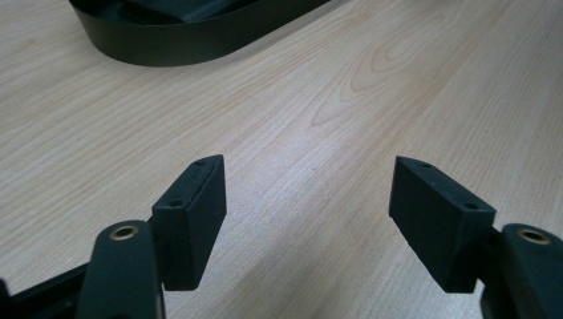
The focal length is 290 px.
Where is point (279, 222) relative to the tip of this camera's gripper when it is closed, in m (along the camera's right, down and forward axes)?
(-0.011, 0.023, 0.024)

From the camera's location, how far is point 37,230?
131 mm

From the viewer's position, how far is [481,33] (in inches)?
10.03

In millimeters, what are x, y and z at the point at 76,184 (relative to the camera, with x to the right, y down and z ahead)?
(-105, 12, 147)

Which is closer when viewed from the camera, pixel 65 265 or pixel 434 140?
pixel 65 265

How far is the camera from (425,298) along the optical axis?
0.389 feet

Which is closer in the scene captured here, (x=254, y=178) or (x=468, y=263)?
(x=468, y=263)

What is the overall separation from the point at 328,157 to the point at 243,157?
0.048 metres

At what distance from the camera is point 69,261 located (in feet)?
0.403

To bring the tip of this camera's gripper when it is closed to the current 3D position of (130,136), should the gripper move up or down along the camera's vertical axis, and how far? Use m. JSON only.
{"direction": "up", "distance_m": 0.021}

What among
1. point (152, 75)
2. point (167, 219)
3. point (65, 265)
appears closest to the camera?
point (167, 219)

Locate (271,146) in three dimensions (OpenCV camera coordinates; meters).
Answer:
(-0.006, -0.008, 0.167)

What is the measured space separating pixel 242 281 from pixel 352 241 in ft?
0.172

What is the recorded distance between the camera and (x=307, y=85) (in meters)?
0.203

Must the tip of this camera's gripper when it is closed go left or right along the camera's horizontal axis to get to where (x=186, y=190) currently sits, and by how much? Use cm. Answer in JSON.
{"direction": "left", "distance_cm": 3.4}

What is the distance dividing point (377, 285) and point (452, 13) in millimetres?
278

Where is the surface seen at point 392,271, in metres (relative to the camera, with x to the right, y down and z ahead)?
(0.048, 0.049, 0.125)

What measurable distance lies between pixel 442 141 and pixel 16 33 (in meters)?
0.330

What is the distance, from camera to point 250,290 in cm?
11.8

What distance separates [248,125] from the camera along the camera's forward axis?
17.7 centimetres

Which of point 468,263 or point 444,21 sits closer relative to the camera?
point 468,263

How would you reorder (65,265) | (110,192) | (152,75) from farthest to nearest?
(152,75) > (110,192) > (65,265)

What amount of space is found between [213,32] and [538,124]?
0.741 feet

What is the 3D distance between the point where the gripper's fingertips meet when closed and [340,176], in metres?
0.048

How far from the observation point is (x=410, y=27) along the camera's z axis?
0.259 m

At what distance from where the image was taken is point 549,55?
9.31 inches

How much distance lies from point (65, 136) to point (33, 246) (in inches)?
2.67
